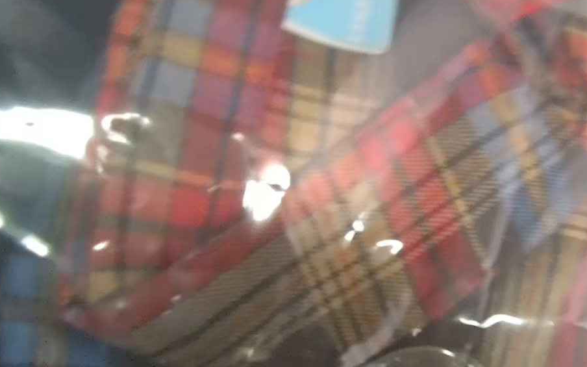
From where this photo was taken, how far away is the point at <230, 104>? Use cm. -> 9.8cm.
From where this photo was taken, how far away is the point at <563, 271>? Use cm. -> 11.9cm.
From where this photo was taken, how far away is the point at <580, 343>? Use cm. -> 12.1cm.
From where this photo was taken, how far away is the point at <214, 62>? Use cm. -> 9.7cm.
From where this photo was taken, how far away is the point at <297, 47>? Use cm. -> 9.9cm.
